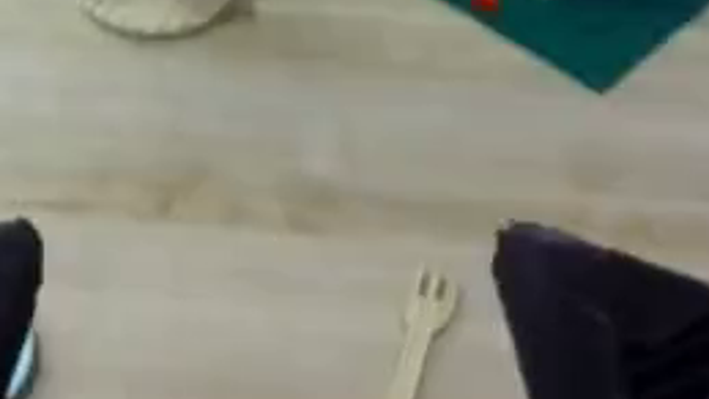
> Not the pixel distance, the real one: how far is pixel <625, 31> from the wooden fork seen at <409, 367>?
29.3 cm
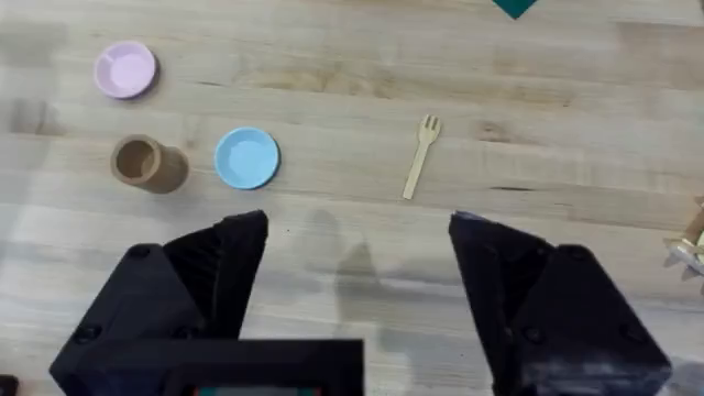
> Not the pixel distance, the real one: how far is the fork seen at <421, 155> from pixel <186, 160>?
29.4 cm
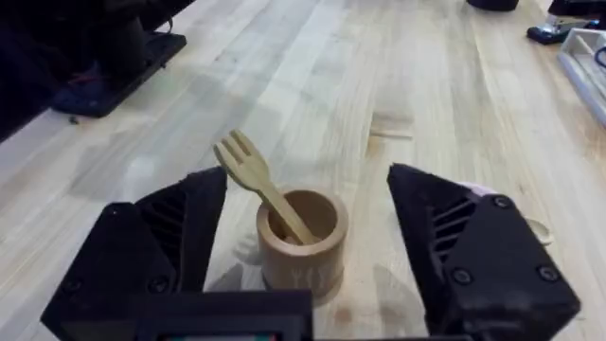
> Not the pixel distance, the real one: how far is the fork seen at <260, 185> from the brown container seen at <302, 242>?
4.5 cm
